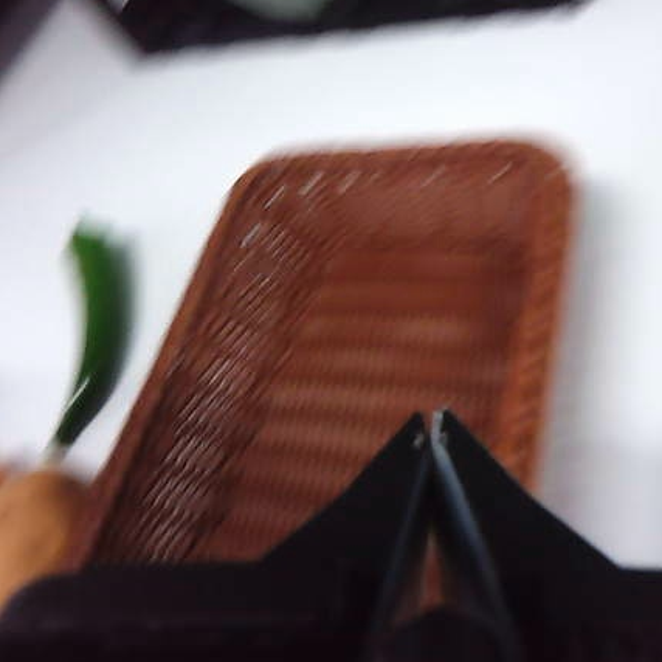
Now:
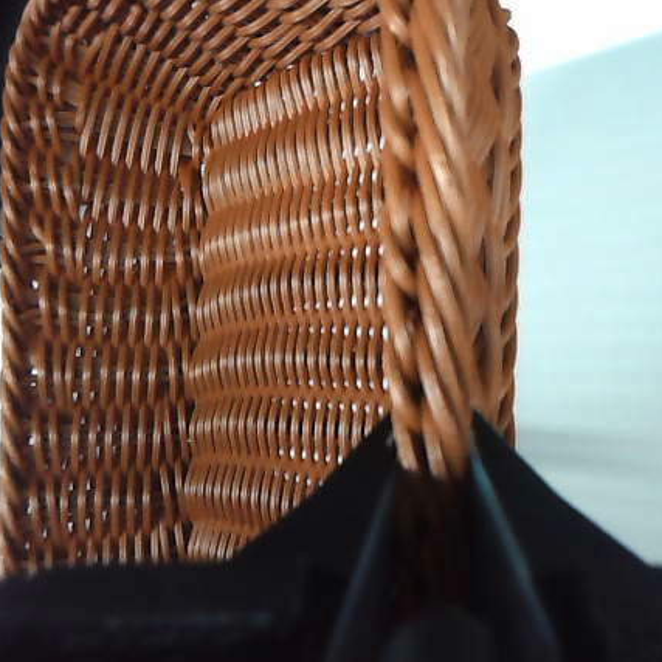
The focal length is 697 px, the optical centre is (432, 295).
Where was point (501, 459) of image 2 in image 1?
on the gripper
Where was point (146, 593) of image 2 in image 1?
on the gripper
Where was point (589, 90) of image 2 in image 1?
[464, 104]
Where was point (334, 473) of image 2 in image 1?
on the gripper
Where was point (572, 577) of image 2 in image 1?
on the gripper
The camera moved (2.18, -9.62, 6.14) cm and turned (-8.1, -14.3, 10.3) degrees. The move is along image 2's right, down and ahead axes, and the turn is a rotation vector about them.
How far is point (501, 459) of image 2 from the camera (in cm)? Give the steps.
Match in image 1: it moves with the camera, so can't triangulate
Depth by eye ≈ 10.9 cm
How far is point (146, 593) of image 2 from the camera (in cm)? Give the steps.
Match in image 1: it moves with the camera, so can't triangulate
Depth by eye ≈ 5.5 cm
